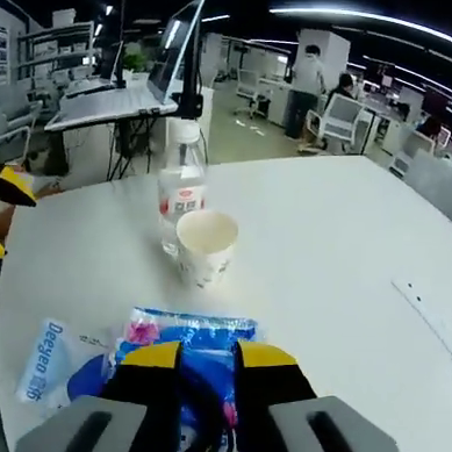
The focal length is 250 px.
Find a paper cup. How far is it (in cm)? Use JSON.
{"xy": [207, 232], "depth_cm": 27.2}
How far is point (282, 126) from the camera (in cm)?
346.7
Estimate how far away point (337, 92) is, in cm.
219.7
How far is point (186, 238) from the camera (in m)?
0.252
